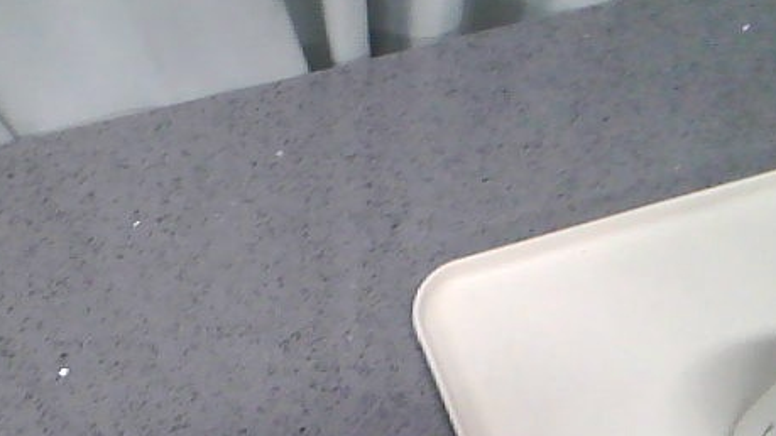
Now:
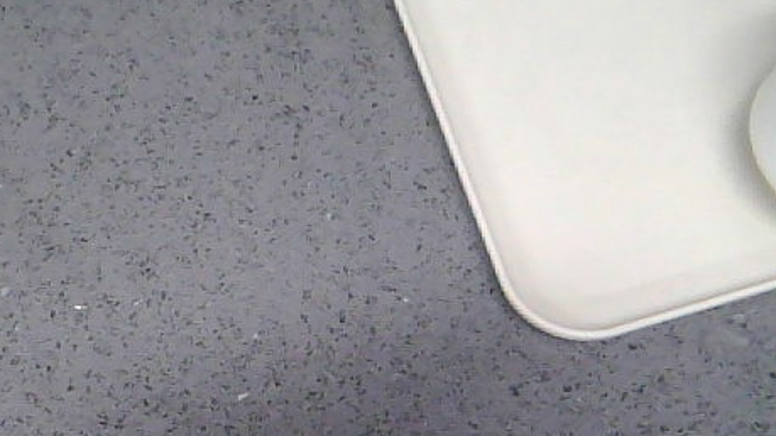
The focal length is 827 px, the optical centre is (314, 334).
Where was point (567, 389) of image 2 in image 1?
out of view
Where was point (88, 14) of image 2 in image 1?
[153, 348]
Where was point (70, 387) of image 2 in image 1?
out of view
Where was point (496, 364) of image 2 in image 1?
out of view
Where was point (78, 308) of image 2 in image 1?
out of view
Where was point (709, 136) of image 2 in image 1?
out of view
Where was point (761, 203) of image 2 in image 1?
out of view
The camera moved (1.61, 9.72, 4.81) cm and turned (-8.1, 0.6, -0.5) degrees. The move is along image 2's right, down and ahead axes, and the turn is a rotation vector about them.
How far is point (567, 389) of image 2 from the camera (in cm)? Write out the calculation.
Match in image 1: out of view, so can't triangulate
Depth by eye ≈ 33.2 cm
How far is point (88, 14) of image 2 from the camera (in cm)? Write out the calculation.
Match in image 1: (153, 348)
Lens distortion: small
Corrected for the turn = (153, 348) rotated by (8.1, -0.6, 0.5) degrees = (143, 229)
Parallax in y = 229 - 14 = 215 px
Pixels from centre = 229 - 334 = -105 px
Depth = (focal length * move down - pixels from centre * move ahead) / parallax = (827 * 9.72 - (-105) * 4.81) / 215 = (8038.44 - (-505.05)) / 215 = 8543.49 / 215 = 39.7 cm
